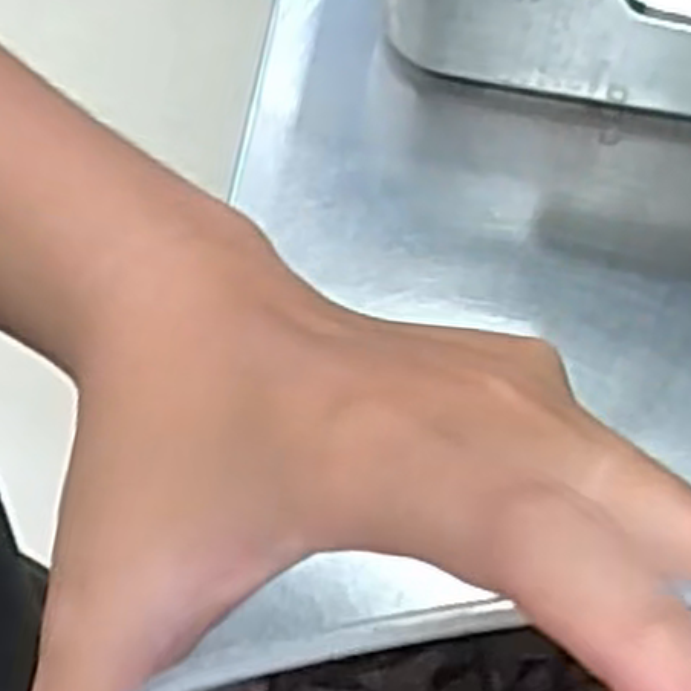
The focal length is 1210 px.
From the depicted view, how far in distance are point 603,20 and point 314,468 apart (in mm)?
407

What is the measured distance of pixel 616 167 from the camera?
1.995 feet

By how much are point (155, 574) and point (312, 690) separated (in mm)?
32

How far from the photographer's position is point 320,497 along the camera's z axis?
0.181 metres

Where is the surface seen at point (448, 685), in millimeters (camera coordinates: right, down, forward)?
(17, 55, 194)

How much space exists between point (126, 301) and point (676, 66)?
15.74 inches

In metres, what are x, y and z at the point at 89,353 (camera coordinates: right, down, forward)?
(-0.046, 0.002, 0.222)

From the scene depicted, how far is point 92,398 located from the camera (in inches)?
8.56

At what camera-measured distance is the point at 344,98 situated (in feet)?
2.383

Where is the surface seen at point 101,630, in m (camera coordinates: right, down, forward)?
(-0.039, 0.046, 0.200)

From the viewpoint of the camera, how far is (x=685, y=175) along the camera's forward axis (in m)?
0.607

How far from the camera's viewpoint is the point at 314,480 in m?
0.183

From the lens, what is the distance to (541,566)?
5.73 inches

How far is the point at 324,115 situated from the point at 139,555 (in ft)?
1.851

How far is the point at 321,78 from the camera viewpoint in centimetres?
72.1

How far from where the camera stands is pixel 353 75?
2.349ft

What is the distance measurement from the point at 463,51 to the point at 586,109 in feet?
0.252

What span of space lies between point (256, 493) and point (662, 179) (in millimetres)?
465
